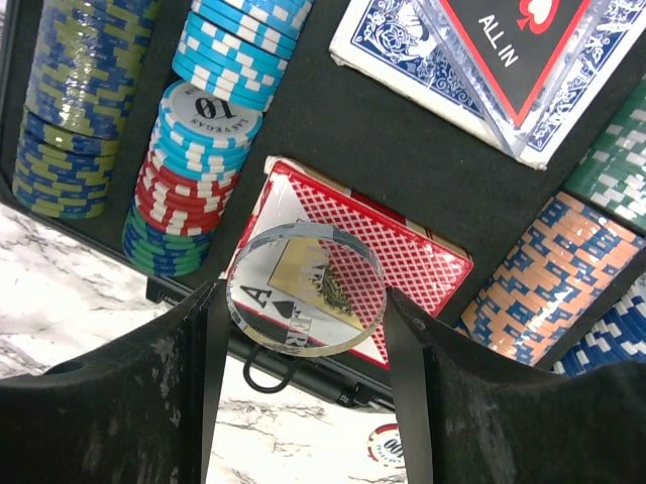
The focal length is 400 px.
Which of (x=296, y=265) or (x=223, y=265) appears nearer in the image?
(x=296, y=265)

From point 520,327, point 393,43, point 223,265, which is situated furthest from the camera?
point 223,265

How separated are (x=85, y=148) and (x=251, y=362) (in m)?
0.143

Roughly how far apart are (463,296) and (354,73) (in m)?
0.104

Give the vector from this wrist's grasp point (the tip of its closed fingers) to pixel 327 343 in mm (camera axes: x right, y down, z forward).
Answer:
(6, 21, 15)

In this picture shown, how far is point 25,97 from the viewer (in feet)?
0.502

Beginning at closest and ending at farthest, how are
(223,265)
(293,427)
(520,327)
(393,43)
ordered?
1. (393,43)
2. (520,327)
3. (223,265)
4. (293,427)

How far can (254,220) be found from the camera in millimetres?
164

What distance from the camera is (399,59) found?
0.452 feet

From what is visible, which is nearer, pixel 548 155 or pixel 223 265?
pixel 548 155

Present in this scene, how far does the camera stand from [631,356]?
16.4 centimetres

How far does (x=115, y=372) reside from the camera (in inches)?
2.50

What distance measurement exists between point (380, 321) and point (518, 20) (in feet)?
0.371

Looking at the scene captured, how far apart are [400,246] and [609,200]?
0.248 feet

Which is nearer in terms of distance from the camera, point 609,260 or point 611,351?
point 609,260

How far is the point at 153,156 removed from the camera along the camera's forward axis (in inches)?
6.19

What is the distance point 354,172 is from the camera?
159 mm

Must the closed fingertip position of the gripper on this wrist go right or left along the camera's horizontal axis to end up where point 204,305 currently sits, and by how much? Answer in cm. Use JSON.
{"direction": "left", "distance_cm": 3.1}

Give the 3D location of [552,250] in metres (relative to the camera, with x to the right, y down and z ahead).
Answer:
(0.087, 0.002, 0.150)

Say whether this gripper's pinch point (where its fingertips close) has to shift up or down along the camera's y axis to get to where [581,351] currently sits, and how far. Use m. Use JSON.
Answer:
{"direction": "down", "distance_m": 0.029}

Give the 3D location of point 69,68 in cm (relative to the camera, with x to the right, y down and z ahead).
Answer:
(-9.4, -6.5, 14.3)

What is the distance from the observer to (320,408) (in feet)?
0.903

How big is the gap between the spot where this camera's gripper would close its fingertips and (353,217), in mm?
36

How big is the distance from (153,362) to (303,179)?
95mm

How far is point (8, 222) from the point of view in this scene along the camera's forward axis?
0.248 m

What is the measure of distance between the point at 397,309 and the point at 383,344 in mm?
70

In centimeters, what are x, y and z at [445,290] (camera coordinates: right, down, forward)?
(5.0, 1.9, 16.6)
